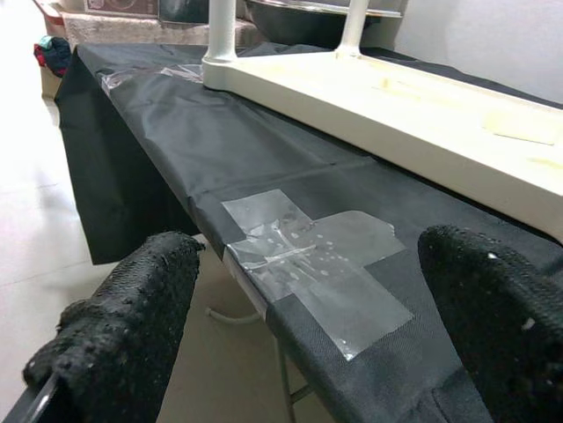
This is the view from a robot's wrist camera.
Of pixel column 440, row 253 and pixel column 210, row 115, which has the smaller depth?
Pixel column 440, row 253
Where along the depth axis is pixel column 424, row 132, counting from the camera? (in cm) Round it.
38cm
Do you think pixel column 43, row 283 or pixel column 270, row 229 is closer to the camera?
Pixel column 270, row 229
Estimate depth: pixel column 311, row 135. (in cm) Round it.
44cm
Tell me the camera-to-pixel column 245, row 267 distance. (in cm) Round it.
23cm
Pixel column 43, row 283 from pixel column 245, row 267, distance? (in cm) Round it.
108cm
